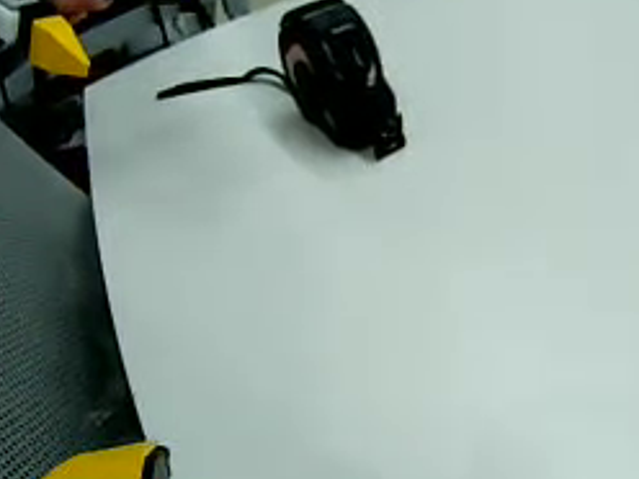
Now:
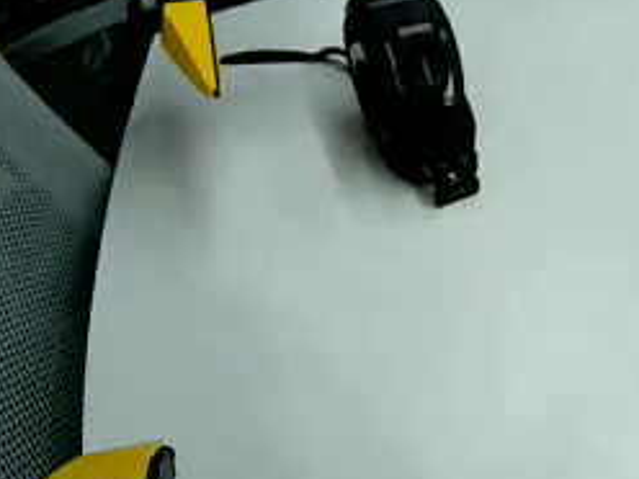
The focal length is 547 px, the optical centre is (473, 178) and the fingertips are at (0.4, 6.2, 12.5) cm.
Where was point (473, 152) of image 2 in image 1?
[396, 116]
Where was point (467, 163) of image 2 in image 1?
[394, 125]
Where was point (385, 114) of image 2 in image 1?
[328, 99]
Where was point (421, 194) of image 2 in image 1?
[362, 155]
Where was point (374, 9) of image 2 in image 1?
[308, 19]
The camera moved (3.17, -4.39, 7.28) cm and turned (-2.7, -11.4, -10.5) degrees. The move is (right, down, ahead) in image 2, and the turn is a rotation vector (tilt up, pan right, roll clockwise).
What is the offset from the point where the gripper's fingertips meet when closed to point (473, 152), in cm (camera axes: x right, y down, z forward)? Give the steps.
Same point in image 1: (396, 116)
Lens distortion: small
Without the rotation = (396, 116) rotated by (2.7, 11.4, 10.5) degrees = (520, 87)
Shift in y = 87 - 152 = -65 px
Pixels from centre = 87 - 178 = -91 px
Depth = (focal length * move down - pixels from centre * move ahead) / shift = (547 * (-4.39) - (-91) * 7.28) / (-65) = (-2401.33 - (-662.48)) / (-65) = -1738.85 / (-65) = 26.8 cm
Right of the camera = (x - centre x) * depth / focal length = (473 - 473) * 26.8 / 547 = 0.0 cm
Down from the camera = (y - centre y) * depth / focal length = (152 - 178) * 26.8 / 547 = -1.3 cm
From the fingertips = (right, down, depth) - fingertips = (0.0, -1.3, 26.8) - (0.4, 6.2, 12.5) = (-0.4, -7.5, 14.3) cm
Would closing now pinch that exact spot? no
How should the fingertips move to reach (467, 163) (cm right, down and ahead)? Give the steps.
Same point in image 1: (394, 125)
Lens distortion: small
Without the rotation = (394, 125) rotated by (2.7, 11.4, 10.5) degrees = (516, 96)
Shift in y = 96 - 163 = -67 px
Pixels from centre = 96 - 178 = -82 px
Depth = (focal length * move down - pixels from centre * move ahead) / shift = (547 * (-4.39) - (-82) * 7.28) / (-67) = (-2401.33 - (-596.96)) / (-67) = -1804.37 / (-67) = 26.9 cm
Right of the camera = (x - centre x) * depth / focal length = (467 - 473) * 26.9 / 547 = -0.3 cm
Down from the camera = (y - centre y) * depth / focal length = (163 - 178) * 26.9 / 547 = -0.7 cm
From the fingertips = (right, down, depth) - fingertips = (-0.3, -0.7, 26.9) - (0.4, 6.2, 12.5) = (-0.7, -6.9, 14.4) cm
Would closing now pinch that exact spot? no
